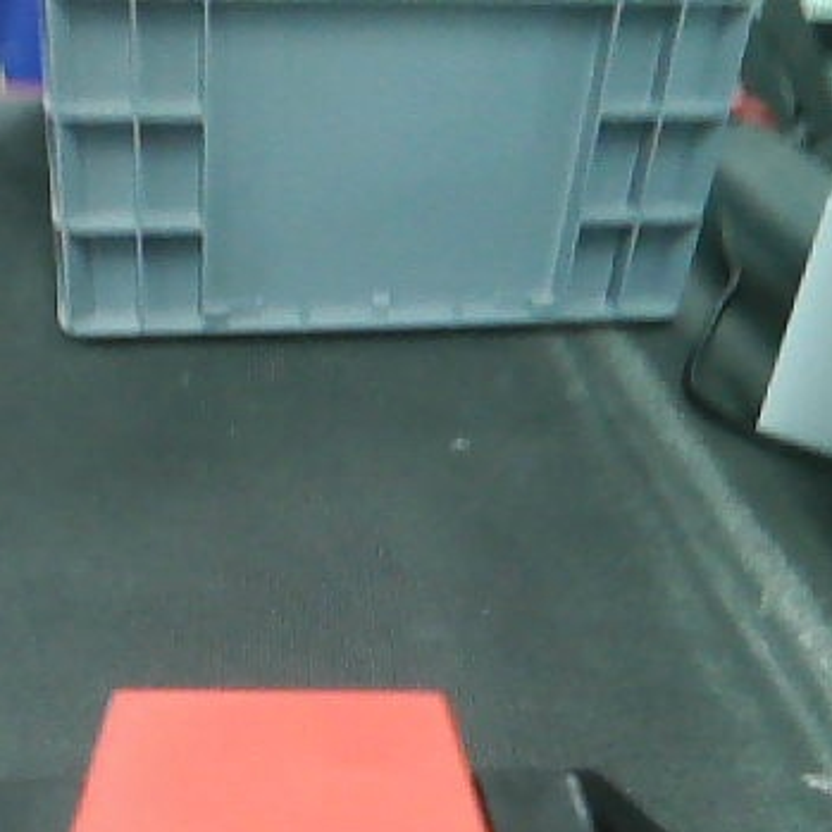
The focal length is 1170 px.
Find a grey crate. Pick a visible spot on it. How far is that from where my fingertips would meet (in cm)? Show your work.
Where the fingertips would meet: pixel (263, 824), depth ≈ 12.0 cm
Grey crate: pixel (277, 165), depth ≈ 67.1 cm
Ahead = object depth - fingertip depth = 67.1 - 12.0 = 55.1 cm
Right of the fingertips ≈ 0.9 cm
Down from the fingertips ≈ -23.8 cm
Straight-line distance = √(ahead² + right² + down²) = √(55.1² + 0.9² + (-23.8)²) = 60.0 cm
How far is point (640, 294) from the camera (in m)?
0.735
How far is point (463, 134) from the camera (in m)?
0.674
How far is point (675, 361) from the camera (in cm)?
70.2
